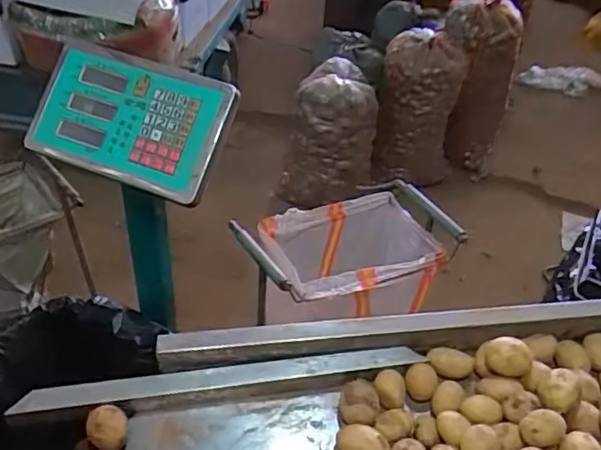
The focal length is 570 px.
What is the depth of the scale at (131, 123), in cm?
68.1
